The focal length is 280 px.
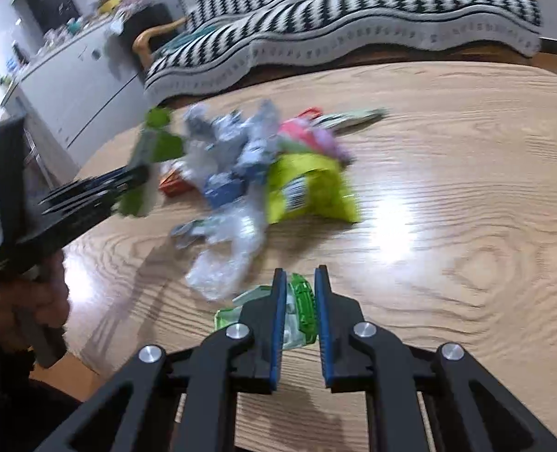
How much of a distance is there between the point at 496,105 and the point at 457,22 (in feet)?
2.07

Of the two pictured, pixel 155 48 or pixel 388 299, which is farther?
pixel 155 48

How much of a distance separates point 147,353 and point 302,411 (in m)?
0.15

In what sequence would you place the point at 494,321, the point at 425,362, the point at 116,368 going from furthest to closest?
1. the point at 116,368
2. the point at 494,321
3. the point at 425,362

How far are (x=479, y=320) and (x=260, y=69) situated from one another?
0.99 meters

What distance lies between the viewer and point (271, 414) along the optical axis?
172mm

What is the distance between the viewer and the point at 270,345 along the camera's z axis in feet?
0.25

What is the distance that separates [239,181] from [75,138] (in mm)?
1353

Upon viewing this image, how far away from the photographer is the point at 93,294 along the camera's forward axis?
12.52 inches

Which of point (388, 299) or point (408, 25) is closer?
point (388, 299)

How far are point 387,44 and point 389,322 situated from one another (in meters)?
0.89

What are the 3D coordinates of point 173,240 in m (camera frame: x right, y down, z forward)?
(-0.125, 0.019, 0.319)

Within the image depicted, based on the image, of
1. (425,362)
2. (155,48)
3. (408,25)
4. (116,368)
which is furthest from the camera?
(155,48)

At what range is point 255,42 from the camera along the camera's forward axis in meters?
0.82

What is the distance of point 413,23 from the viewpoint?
0.64 m

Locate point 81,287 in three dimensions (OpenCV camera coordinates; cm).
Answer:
(-29.3, 9.5, 33.8)

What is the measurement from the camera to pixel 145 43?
97.6cm

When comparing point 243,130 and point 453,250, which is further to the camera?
point 243,130

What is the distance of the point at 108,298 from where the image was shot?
0.993ft

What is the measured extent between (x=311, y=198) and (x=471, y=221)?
0.14 meters

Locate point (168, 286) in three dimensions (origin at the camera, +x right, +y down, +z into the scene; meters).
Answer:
(-0.117, 0.065, 0.280)

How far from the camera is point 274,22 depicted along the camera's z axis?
79.6 centimetres

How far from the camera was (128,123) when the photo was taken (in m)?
1.44
